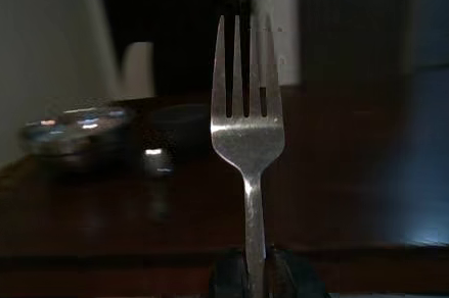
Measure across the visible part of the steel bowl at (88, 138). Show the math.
True size: about 15.0 cm
Edges: (24, 147), (128, 134)
Size in the image = sqrt((128 - 24)^2 + (147 - 134)^2) = 105 px
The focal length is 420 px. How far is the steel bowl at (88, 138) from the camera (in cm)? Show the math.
Distance from the camera = focal length * true size / size in the image = 420 * 15.0 / 105 = 60.0 cm
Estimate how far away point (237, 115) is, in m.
0.130
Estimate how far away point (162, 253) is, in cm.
40.4
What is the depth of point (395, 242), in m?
0.359
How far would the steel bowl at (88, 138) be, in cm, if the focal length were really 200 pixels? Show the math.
Distance from the camera = focal length * true size / size in the image = 200 * 15.0 / 105 = 28.6 cm
